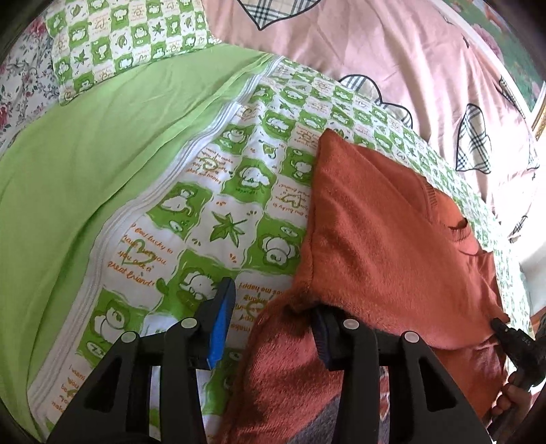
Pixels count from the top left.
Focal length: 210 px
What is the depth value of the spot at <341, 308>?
9.5 cm
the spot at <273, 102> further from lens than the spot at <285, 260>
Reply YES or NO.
YES
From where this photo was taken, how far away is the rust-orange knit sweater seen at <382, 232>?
16.0 cm
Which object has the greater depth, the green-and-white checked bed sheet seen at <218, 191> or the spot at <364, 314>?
The green-and-white checked bed sheet seen at <218, 191>
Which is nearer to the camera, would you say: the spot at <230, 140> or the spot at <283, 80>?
The spot at <230, 140>
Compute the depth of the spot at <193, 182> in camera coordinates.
15.1 cm
